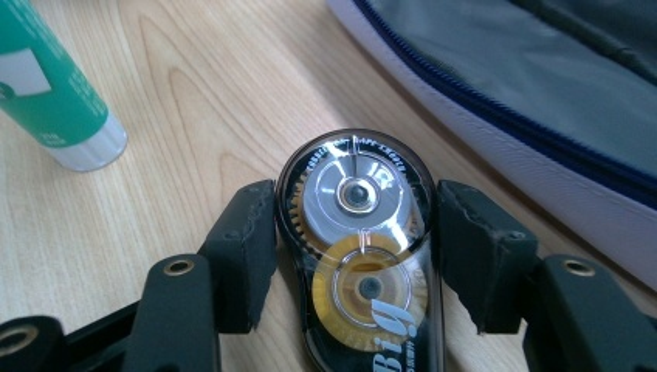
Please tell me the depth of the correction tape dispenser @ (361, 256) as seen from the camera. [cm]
Roughly 8.2 centimeters from the viewpoint.
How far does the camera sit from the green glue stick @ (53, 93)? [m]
It's about 0.100 meters away.
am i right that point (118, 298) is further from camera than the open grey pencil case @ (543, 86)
no
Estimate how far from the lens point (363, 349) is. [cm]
Roughly 7.6 centimeters.
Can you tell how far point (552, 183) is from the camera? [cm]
8.7 centimeters from the camera.
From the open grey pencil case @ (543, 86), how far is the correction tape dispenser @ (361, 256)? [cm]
About 11.7 centimeters.
